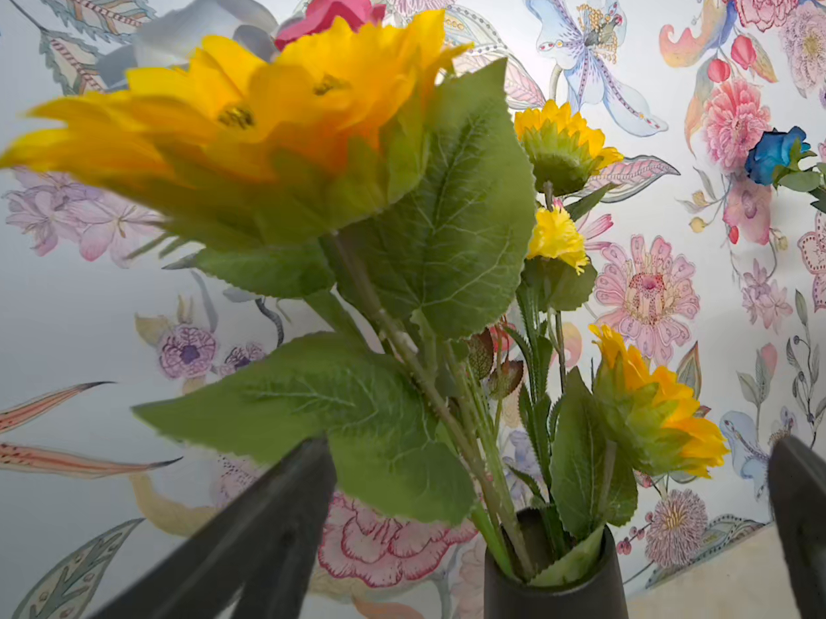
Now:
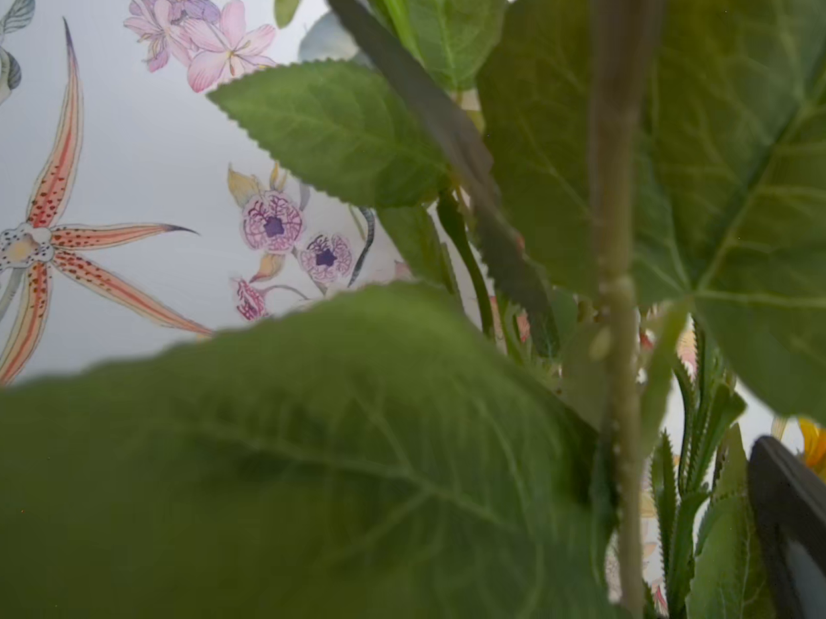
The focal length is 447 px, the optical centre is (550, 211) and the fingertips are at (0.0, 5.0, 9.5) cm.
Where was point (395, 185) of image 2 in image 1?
[311, 280]
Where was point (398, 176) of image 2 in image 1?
[311, 275]
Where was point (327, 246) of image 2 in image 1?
[243, 355]
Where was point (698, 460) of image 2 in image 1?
[540, 387]
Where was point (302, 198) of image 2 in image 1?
[211, 322]
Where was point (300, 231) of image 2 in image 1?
[215, 350]
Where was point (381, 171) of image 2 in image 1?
[300, 275]
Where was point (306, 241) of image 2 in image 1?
[222, 357]
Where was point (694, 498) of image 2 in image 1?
[543, 410]
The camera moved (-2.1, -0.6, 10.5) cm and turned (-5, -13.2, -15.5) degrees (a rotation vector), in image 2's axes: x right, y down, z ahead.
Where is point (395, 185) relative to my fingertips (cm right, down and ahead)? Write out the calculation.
In image 1: (311, 280)
Lens distortion: small
Corrected for the turn = (311, 280) rotated by (5, 13.2, 15.5) degrees = (427, 189)
Shift in x = 427 - 395 = 32 px
Pixels from centre = 427 - 550 = -123 px
Depth = (focal length × move right - pixels from centre × move ahead) / shift = (447 × (-2.1) - (-123) × 10.5) / 32 = (-938.7 - (-1291.5)) / 32 = 352.8 / 32 = 11.0 cm
Right of the camera = (x - centre x) × depth / focal length = (395 - 550) × 11.0 / 447 = -3.8 cm
Down from the camera = (y - centre y) × depth / focal length = (185 - 211) × 11.0 / 447 = -0.6 cm
Offset = (right, down, depth) - fingertips = (-3.8, -0.6, 11.0) - (0.0, 5.0, 9.5) = (-3.8, -5.6, 1.5) cm
Between the fingers? no
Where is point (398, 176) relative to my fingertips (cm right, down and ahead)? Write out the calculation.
In image 1: (311, 275)
Lens distortion: small
Corrected for the turn = (311, 275) rotated by (5, 13.2, 15.5) degrees = (428, 185)
Shift in x = 428 - 398 = 30 px
Pixels from centre = 428 - 550 = -122 px
Depth = (focal length × move right - pixels from centre × move ahead) / shift = (447 × (-2.1) - (-122) × 10.5) / 30 = (-938.7 - (-1281)) / 30 = 342.3 / 30 = 11.4 cm
Right of the camera = (x - centre x) × depth / focal length = (398 - 550) × 11.4 / 447 = -3.9 cm
Down from the camera = (y - centre y) × depth / focal length = (176 - 211) × 11.4 / 447 = -0.9 cm
Offset = (right, down, depth) - fingertips = (-3.9, -0.9, 11.4) - (0.0, 5.0, 9.5) = (-3.9, -5.9, 1.9) cm
Between the fingers? no
